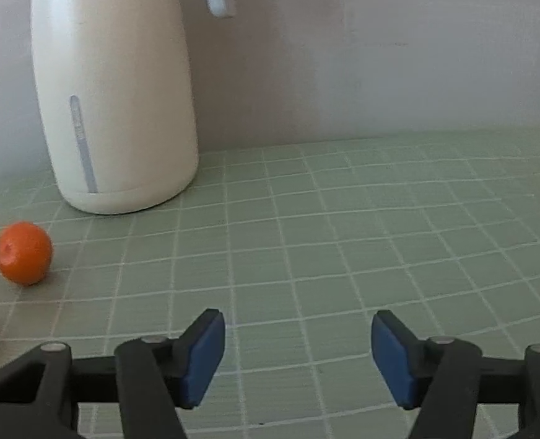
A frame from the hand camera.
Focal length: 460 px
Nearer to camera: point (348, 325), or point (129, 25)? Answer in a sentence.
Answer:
Of point (348, 325) and point (129, 25), the shallower in depth is point (348, 325).
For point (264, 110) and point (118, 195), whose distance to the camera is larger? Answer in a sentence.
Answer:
Comparing point (118, 195) and point (264, 110), the more distant object is point (264, 110).
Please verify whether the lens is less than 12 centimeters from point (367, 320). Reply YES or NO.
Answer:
NO
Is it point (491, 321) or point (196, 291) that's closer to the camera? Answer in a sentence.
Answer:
In the comparison between point (491, 321) and point (196, 291), the closer to the camera is point (491, 321).
